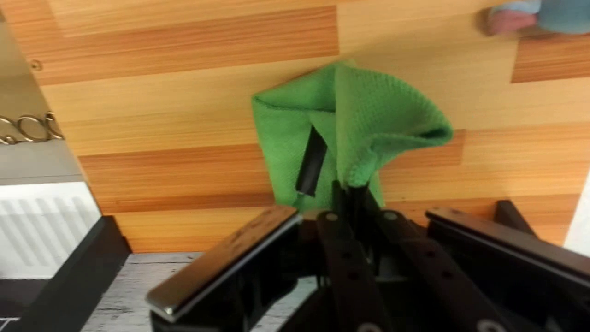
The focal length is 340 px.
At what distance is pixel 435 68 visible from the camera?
0.22 meters

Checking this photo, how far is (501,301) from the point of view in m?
0.10

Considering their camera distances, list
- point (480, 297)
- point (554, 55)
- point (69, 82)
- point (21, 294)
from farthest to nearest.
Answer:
point (21, 294)
point (69, 82)
point (554, 55)
point (480, 297)

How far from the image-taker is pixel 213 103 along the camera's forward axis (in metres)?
0.25

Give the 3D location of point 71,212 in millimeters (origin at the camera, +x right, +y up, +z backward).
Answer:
(-210, -43, -318)

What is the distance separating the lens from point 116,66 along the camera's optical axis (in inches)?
9.75

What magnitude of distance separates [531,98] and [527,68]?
21mm

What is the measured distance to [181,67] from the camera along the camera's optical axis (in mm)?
242

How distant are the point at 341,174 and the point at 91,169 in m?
0.23

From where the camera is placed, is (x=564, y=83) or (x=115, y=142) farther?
(x=115, y=142)

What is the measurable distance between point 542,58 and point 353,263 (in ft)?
0.67

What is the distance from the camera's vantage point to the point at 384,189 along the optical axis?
27.0 centimetres

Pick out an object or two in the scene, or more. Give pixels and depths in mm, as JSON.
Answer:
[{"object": "green cloth", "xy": [355, 120], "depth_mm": 158}, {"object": "black strip", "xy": [313, 162], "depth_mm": 236}]

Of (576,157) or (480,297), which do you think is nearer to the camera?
(480,297)

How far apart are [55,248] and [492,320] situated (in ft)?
1.30

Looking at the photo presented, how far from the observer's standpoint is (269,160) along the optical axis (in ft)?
0.83

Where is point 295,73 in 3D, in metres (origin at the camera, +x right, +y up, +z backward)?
(0.001, 0.065, -0.234)

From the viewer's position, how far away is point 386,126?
15.4 centimetres
